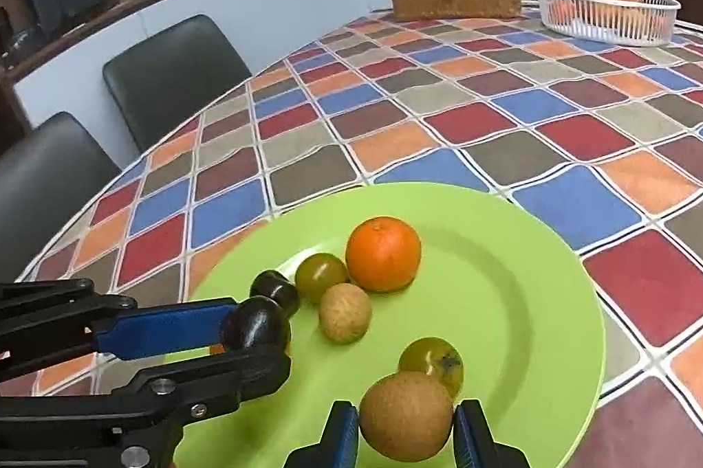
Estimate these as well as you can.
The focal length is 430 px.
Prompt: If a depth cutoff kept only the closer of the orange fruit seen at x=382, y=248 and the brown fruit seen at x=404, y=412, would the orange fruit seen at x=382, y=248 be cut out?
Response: Yes.

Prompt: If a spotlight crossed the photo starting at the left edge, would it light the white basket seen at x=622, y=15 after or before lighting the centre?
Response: After.

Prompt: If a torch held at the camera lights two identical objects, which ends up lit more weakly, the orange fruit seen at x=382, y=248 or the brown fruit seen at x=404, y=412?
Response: The orange fruit.

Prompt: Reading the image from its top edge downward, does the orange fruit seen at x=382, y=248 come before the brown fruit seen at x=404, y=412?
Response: Yes.

